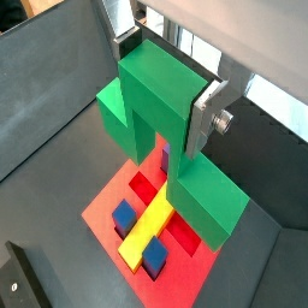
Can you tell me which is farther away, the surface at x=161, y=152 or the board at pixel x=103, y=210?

The surface at x=161, y=152 is farther.

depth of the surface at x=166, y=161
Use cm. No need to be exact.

Roughly 38 cm from the viewpoint.

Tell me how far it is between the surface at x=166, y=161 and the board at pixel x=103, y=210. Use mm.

144 mm

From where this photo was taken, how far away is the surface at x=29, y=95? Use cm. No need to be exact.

Around 47 cm.

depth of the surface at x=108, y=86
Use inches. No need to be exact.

8 in, roughly.

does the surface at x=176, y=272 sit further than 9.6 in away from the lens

yes

